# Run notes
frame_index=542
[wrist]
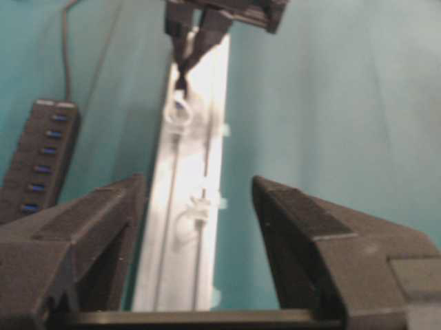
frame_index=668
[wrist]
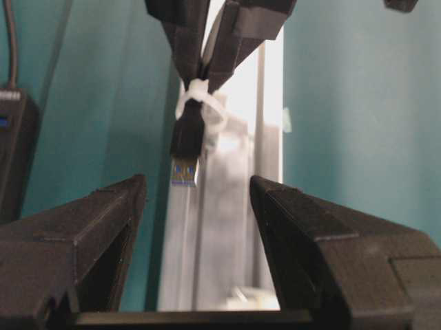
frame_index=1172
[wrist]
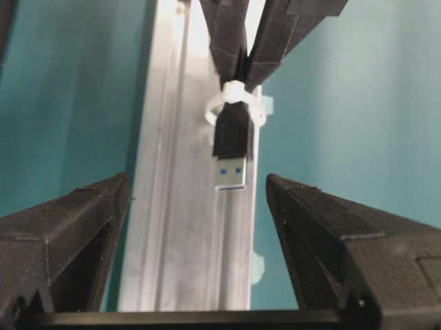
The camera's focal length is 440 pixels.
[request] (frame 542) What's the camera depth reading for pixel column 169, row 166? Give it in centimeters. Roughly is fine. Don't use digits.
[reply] forty-two centimetres
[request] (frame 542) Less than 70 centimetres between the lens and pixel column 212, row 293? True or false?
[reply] true
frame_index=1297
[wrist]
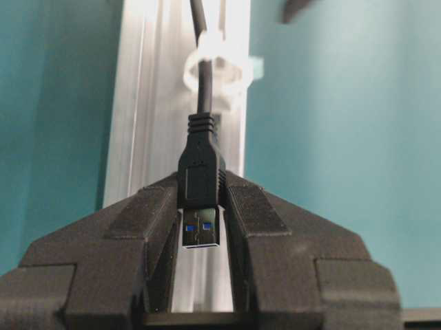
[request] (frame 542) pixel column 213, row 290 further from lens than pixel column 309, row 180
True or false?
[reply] false
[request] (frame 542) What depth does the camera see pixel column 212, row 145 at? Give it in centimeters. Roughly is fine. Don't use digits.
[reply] forty-four centimetres
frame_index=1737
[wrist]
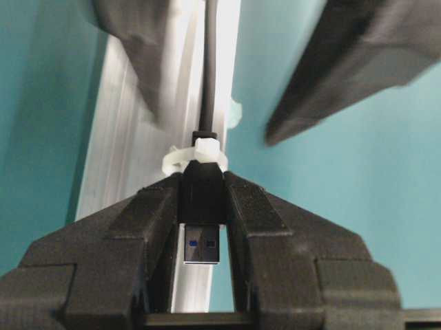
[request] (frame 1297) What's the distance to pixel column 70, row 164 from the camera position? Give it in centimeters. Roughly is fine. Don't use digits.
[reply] twenty-two centimetres
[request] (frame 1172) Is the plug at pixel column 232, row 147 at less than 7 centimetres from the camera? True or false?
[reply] false
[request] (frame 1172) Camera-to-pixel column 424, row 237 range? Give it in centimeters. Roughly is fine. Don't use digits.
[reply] eight centimetres
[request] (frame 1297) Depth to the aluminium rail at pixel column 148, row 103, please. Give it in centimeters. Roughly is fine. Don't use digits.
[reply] twenty centimetres
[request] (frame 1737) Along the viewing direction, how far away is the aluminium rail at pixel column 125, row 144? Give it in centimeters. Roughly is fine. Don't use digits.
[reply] nineteen centimetres
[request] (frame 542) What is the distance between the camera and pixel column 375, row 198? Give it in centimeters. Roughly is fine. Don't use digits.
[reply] forty-four centimetres
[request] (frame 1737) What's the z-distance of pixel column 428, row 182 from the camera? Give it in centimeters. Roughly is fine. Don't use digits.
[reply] twenty-three centimetres
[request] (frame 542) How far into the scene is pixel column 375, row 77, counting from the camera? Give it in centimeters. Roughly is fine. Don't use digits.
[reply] fifty-five centimetres
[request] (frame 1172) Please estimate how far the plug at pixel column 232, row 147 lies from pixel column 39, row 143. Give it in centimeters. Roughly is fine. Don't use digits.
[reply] thirteen centimetres
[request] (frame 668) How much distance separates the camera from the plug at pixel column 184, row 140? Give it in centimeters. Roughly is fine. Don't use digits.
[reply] eighteen centimetres
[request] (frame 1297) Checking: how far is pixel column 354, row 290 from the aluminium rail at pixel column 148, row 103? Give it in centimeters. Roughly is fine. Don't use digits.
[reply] fifteen centimetres
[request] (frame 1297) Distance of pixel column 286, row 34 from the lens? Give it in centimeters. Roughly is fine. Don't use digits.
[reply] twenty-four centimetres
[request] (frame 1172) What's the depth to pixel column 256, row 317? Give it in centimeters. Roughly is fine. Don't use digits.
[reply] seven centimetres
